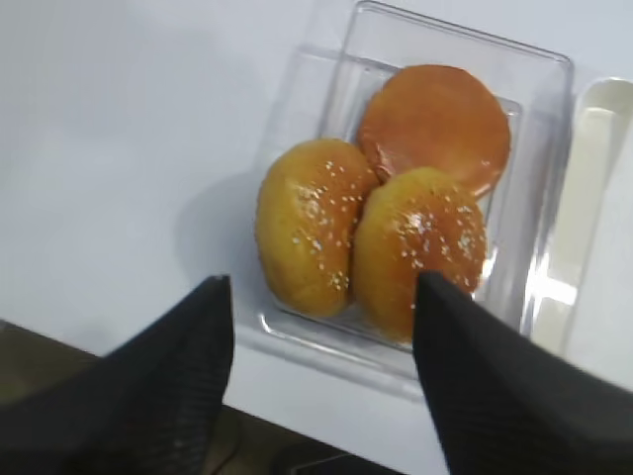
Between point (x=167, y=139) and point (x=480, y=53), what's the distance? [meters]

0.223 meters

Say the depth of point (x=115, y=142). [meters]

0.317 meters

Can you tell how far point (x=27, y=85) is from the camera? [meters]

0.325 meters

Tell me if point (x=167, y=139) is beyond 0.1 meters from the camera. Yes or no?

yes

Estimate the distance that separates point (x=236, y=282) and point (x=27, y=85). [meters]

0.194 meters

